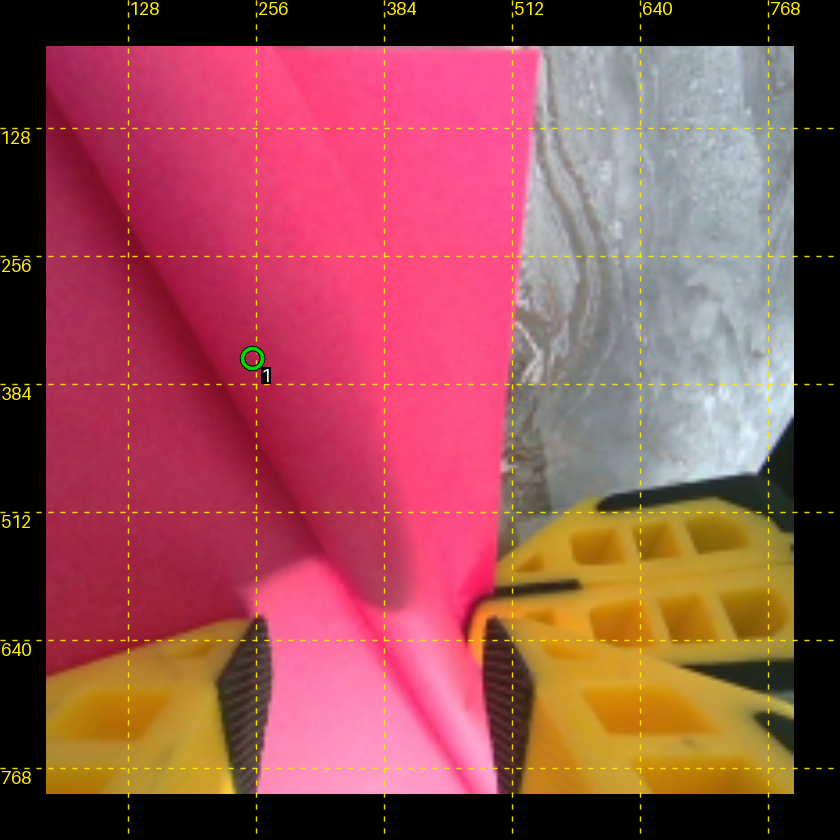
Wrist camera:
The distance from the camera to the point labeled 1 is 7.2 centimetres.
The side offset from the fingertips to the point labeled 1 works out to 1.5 centimetres left.
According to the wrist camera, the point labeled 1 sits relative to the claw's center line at 4.7 centimetres up.
